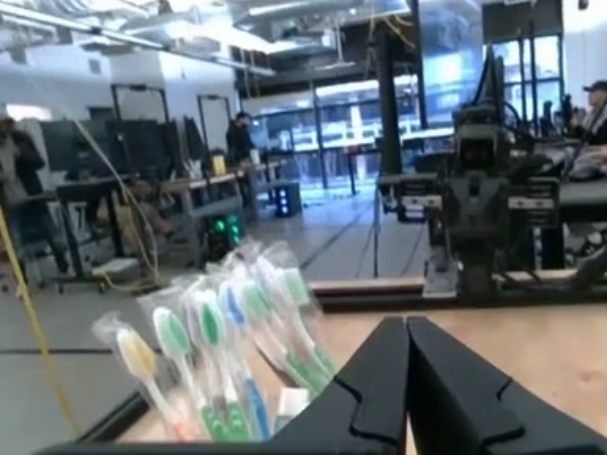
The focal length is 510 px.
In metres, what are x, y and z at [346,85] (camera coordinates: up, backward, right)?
(1.428, -5.182, 0.439)

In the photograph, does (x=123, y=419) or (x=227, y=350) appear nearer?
(x=227, y=350)

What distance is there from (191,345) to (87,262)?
4.929 metres

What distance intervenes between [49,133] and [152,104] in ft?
3.804

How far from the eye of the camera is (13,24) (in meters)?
5.047

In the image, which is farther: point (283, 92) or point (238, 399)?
point (283, 92)

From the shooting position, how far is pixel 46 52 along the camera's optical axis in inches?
206.27

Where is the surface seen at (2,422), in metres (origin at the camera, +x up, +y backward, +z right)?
(-0.893, -2.423, -1.364)

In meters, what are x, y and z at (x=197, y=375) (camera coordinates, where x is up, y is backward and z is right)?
(-0.089, -0.310, -0.062)

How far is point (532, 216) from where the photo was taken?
579 mm

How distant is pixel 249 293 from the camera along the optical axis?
13.71 inches

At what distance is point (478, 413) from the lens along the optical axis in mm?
62

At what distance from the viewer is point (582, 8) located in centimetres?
419.1

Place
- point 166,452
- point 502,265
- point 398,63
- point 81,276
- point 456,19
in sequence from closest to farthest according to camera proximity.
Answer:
point 166,452 < point 502,265 < point 398,63 < point 456,19 < point 81,276

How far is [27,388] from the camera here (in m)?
2.761

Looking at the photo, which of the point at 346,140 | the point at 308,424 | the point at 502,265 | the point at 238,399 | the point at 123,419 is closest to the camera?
the point at 308,424

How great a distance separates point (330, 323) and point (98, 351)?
2.779 metres

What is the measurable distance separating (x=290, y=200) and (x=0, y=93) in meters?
2.931

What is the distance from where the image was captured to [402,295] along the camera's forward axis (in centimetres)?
78.8

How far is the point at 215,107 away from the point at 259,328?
5356 mm

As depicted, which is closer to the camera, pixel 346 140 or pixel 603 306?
pixel 603 306

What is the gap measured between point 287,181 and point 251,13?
1671mm

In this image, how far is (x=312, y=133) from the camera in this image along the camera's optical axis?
17.318 ft
